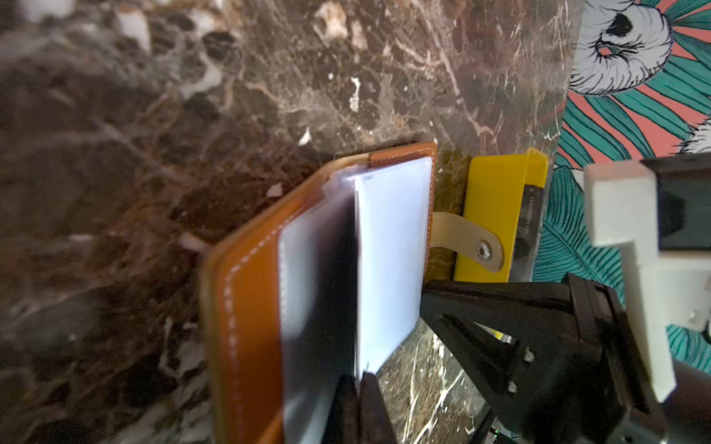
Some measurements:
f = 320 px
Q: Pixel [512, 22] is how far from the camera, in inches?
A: approximately 10.4 inches
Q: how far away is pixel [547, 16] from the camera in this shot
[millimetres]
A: approximately 354 millimetres
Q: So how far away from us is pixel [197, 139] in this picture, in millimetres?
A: approximately 82 millimetres
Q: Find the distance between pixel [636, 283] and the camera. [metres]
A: approximately 0.134 metres
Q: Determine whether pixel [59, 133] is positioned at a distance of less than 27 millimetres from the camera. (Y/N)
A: N
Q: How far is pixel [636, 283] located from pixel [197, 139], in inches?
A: approximately 6.8 inches
